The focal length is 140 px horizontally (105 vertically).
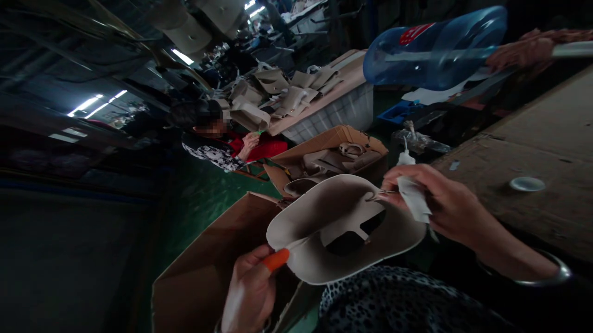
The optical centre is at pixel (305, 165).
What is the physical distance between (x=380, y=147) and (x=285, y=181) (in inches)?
25.24

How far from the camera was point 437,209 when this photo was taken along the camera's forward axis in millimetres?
163

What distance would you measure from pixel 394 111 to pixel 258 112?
105.4cm

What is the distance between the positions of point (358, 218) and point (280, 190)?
0.529 meters

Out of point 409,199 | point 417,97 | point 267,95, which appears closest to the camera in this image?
point 409,199

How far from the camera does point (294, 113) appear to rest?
86.6 centimetres

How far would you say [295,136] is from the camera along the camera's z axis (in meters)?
0.968

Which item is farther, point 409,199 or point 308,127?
point 308,127

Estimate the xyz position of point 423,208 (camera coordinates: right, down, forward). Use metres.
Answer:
(0.134, 0.065, 0.164)

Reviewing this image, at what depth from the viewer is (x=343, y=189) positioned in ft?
0.976

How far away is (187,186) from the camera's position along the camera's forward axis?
197.0 cm

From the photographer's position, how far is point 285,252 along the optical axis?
0.707 feet

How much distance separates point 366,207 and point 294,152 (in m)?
0.775

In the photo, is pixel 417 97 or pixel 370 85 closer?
pixel 370 85

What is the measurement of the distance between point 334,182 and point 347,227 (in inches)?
7.96

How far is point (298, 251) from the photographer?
232mm

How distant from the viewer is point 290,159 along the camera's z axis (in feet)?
3.659

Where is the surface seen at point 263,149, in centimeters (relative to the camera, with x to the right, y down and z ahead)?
(-30.4, -14.5, 105.0)

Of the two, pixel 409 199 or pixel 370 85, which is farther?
pixel 370 85

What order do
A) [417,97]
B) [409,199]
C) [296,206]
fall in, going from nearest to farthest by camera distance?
1. [409,199]
2. [296,206]
3. [417,97]

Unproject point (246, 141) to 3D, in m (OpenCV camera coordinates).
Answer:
(-0.329, -0.176, 0.815)

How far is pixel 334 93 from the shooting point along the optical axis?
84.7 centimetres

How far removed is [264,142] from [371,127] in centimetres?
93.9
